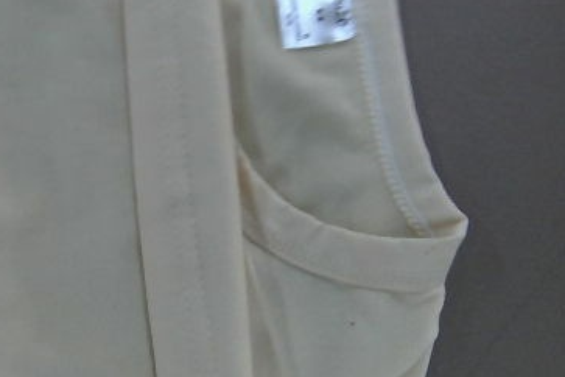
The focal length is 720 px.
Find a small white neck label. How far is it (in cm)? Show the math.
Pixel: (315, 14)
Edge pixels: (278, 21), (350, 9)
Size in pixels = sqrt((350 - 278)**2 + (21 - 9)**2) = 73 px
True size ~ 2.5 cm
Depth = focal length * true size / size in pixels = 720 * 2.5 / 73 = 24.7 cm
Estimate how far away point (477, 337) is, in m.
0.255
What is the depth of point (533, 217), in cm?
25.3
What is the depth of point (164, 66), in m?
0.249
